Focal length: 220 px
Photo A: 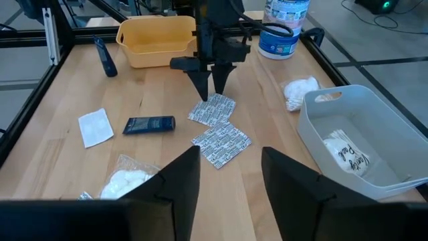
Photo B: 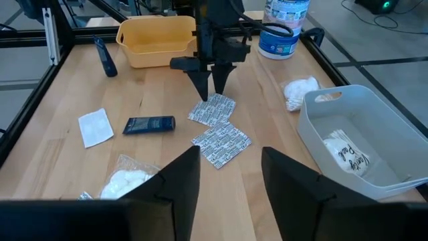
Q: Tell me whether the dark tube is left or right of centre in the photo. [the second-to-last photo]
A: Left.
